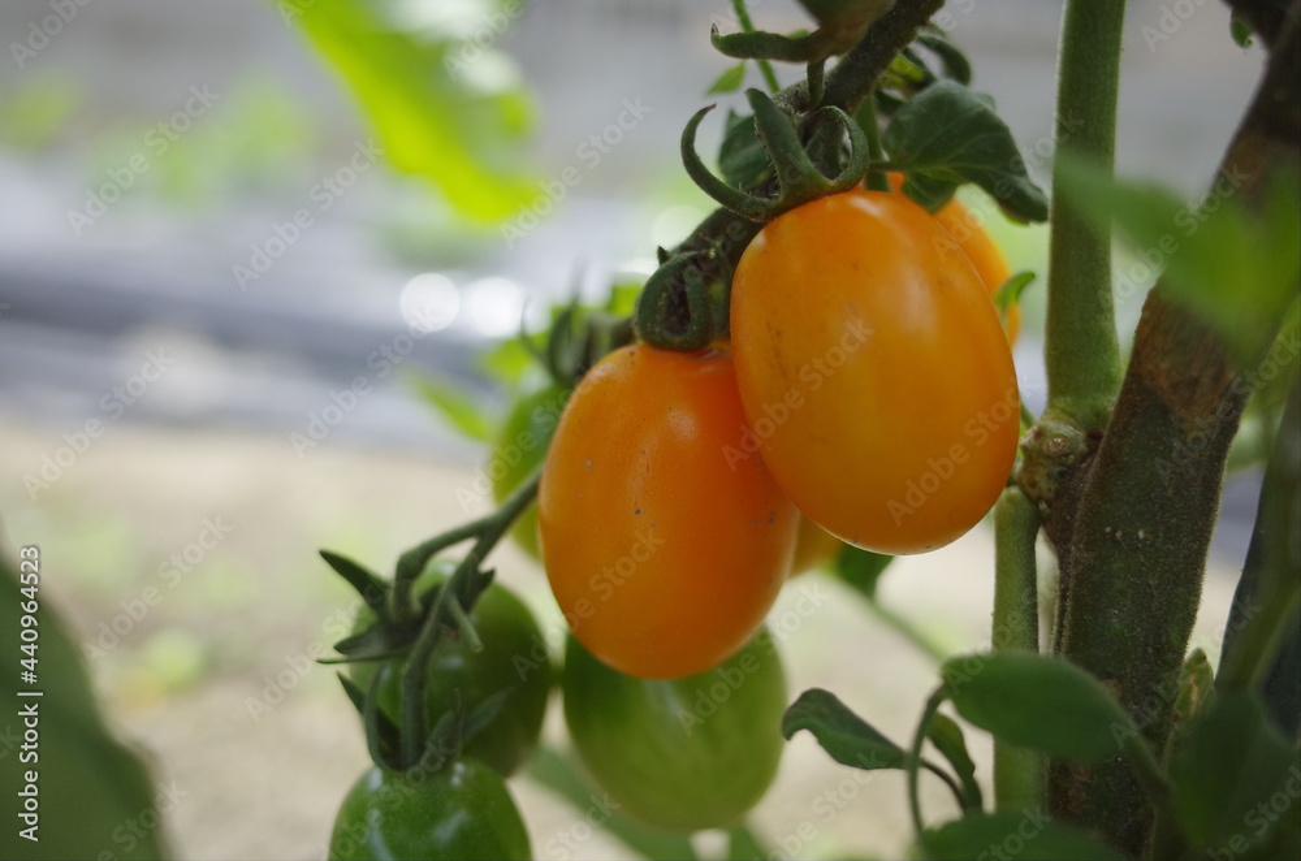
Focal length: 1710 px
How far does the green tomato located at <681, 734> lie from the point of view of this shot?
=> about 9.1 inches
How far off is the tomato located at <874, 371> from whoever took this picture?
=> about 6.6 inches
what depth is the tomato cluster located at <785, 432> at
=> about 6.8 inches
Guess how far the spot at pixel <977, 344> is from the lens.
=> about 6.7 inches
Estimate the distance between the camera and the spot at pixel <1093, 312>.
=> about 7.5 inches
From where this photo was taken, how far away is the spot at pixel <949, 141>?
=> about 7.5 inches
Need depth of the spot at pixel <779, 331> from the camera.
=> about 6.7 inches
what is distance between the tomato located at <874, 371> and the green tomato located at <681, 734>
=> about 3.2 inches
